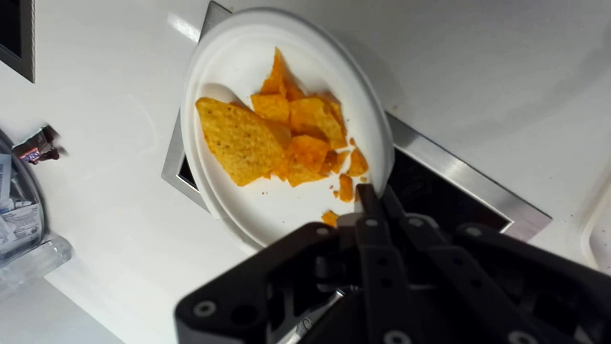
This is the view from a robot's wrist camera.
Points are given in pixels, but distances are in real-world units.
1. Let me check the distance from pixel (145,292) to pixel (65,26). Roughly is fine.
0.34m
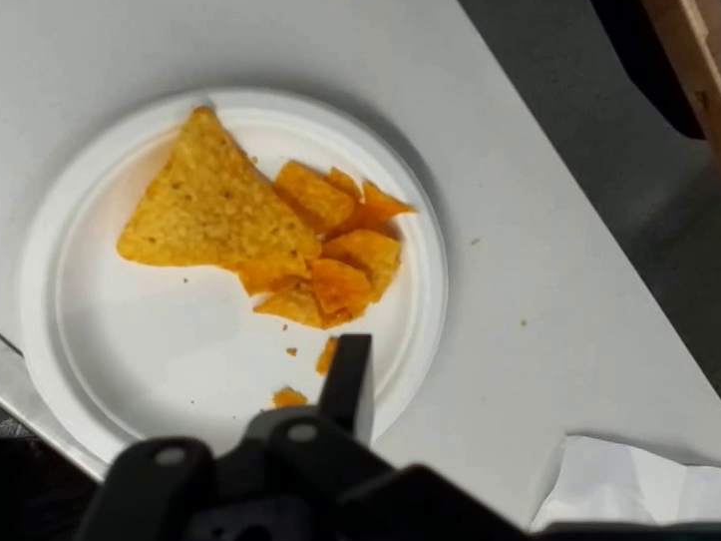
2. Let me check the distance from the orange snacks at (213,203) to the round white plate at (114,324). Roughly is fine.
0.06m
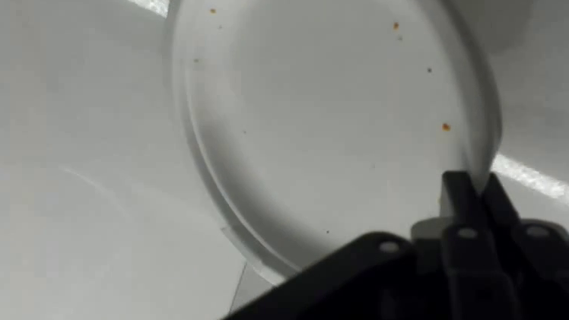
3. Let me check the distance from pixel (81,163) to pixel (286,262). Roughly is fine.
0.13m
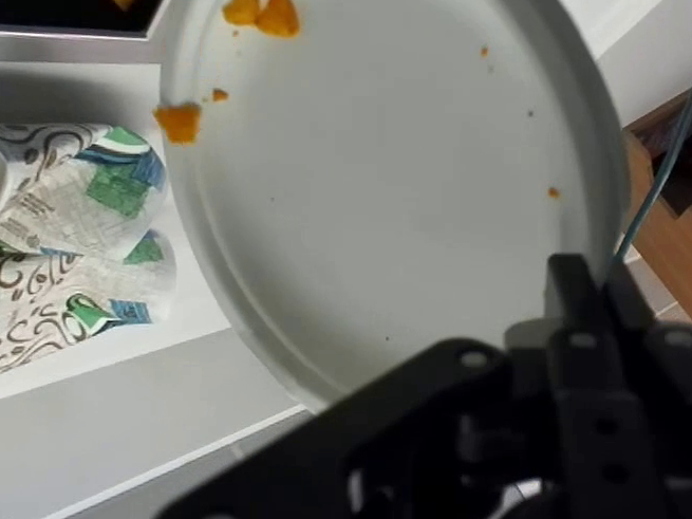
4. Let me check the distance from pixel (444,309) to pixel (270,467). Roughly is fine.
0.11m
